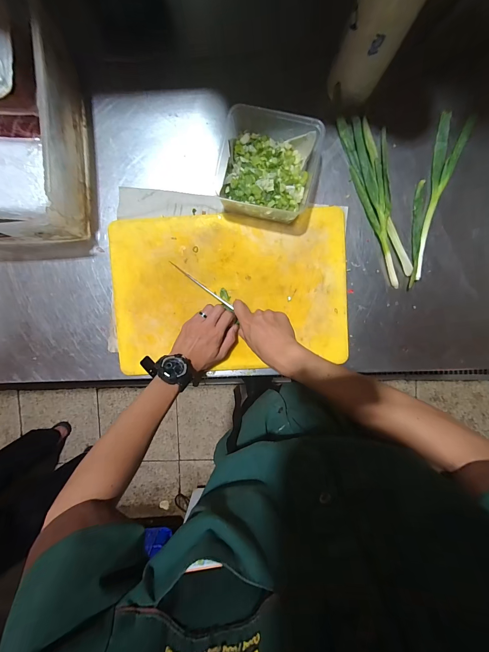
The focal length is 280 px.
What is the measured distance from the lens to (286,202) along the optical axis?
19.04 inches

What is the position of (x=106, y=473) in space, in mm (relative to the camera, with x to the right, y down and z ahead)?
(-158, 170, 320)

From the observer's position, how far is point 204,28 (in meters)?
0.587

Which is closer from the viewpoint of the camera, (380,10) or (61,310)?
(380,10)

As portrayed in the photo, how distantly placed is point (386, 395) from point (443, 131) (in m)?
0.508

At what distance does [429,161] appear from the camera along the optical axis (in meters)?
0.511

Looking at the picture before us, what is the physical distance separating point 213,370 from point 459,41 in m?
0.732

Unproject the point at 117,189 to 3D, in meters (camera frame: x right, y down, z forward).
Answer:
(-0.239, -0.258, 0.525)

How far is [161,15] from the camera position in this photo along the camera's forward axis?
1.873ft

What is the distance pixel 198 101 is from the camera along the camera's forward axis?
0.527 metres

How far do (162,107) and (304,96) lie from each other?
32.5 cm

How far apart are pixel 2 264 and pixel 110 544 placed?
0.562 m

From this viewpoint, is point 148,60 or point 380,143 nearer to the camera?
point 380,143

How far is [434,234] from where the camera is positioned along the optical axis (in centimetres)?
52.5

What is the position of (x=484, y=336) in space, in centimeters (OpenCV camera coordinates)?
(46.7, 2.0, 54.2)

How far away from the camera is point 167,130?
0.529 metres

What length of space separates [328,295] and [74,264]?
0.494 metres

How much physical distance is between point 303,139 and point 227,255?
0.784 ft

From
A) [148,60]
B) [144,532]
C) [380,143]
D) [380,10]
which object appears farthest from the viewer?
[148,60]

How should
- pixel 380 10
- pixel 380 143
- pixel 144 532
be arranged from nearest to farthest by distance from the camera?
pixel 144 532 → pixel 380 10 → pixel 380 143

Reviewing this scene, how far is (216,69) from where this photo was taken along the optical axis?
0.634 metres

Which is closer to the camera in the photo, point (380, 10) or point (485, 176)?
point (380, 10)

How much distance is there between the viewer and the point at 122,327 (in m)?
0.542
